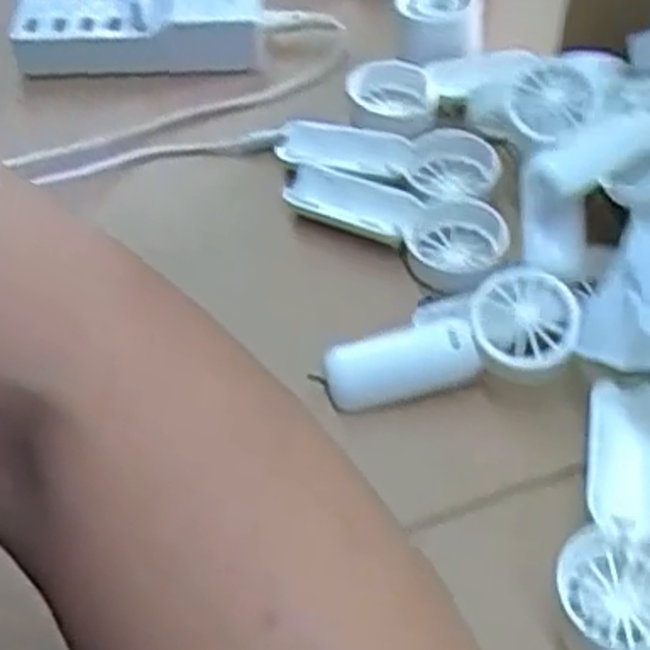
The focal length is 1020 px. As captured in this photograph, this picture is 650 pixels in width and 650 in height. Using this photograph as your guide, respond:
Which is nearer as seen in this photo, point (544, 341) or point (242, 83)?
point (544, 341)

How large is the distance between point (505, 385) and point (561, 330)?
3.3 centimetres

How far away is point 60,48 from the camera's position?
59.2 centimetres

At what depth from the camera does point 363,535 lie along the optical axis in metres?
0.247

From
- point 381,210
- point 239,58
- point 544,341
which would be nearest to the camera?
point 544,341

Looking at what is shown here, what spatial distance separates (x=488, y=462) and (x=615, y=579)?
0.082 m

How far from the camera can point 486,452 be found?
0.432 metres

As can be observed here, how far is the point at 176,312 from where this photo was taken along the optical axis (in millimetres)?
266

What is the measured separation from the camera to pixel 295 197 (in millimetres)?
506

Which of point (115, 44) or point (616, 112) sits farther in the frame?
point (115, 44)

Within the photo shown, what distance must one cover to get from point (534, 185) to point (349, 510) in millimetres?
256

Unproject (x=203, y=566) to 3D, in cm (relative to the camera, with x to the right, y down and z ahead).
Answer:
(-2.6, 5.2, 22.5)

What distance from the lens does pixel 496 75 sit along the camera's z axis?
53.9 centimetres

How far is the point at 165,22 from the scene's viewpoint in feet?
1.893

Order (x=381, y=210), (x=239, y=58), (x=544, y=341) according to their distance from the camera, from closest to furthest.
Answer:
(x=544, y=341) < (x=381, y=210) < (x=239, y=58)

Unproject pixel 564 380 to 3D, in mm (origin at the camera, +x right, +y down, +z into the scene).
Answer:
(100, 23, 418)

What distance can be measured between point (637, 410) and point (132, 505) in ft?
0.776

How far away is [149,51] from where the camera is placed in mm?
588

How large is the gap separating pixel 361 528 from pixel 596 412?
171 millimetres

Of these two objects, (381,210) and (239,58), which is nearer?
(381,210)

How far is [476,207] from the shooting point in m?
0.495

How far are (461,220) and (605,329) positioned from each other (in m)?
0.109

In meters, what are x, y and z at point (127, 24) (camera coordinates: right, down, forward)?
(-0.107, -0.166, 0.582)
